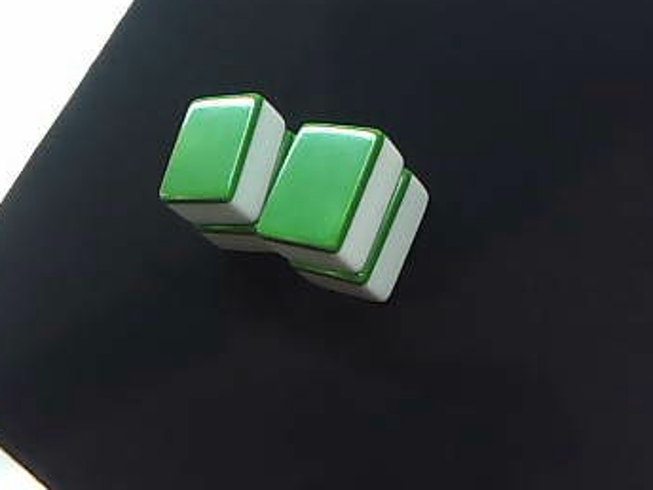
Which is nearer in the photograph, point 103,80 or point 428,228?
point 428,228

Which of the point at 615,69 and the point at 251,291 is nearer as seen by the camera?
the point at 615,69

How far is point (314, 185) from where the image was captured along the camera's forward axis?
0.279 metres

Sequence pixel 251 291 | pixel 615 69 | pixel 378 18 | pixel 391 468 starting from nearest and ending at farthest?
1. pixel 391 468
2. pixel 615 69
3. pixel 251 291
4. pixel 378 18

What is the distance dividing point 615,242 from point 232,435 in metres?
0.145

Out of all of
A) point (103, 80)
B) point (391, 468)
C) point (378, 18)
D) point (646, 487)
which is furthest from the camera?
point (103, 80)

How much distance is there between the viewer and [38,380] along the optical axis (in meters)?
0.366

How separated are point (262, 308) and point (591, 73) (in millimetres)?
144

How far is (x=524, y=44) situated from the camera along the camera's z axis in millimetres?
317

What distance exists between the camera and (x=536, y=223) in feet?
0.928

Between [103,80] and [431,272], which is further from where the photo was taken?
[103,80]

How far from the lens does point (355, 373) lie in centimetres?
29.2

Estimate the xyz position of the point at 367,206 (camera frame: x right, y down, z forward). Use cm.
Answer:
(1.3, -1.2, 27.5)

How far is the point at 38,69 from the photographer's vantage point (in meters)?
0.479

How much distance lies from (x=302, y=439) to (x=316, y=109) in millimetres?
137

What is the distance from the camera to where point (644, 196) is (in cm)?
26.9

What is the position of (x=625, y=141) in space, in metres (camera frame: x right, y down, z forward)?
(0.097, -0.034, 0.280)

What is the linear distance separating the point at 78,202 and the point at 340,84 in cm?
14.0

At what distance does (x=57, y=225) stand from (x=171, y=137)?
7.0 cm

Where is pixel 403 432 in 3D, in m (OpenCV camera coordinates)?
(0.024, 0.059, 0.275)

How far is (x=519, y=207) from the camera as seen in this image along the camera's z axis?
289mm

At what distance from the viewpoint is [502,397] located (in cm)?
26.4

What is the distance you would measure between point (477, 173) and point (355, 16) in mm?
105
